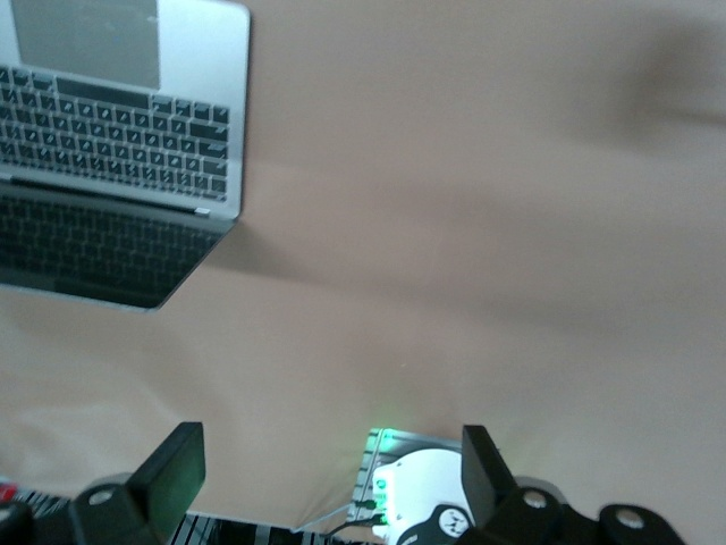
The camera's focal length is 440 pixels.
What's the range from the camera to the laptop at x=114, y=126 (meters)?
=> 0.457 m
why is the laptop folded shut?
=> it isn't, it's open
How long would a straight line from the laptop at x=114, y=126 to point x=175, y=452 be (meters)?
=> 0.442 m
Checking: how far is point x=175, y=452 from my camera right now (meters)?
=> 0.128 m
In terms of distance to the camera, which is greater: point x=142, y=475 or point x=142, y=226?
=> point x=142, y=226
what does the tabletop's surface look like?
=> it's smooth and plain beige, with soft blurry shadows and reflections.
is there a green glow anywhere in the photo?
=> yes, near the bottom
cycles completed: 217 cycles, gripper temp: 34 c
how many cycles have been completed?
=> 217 cycles
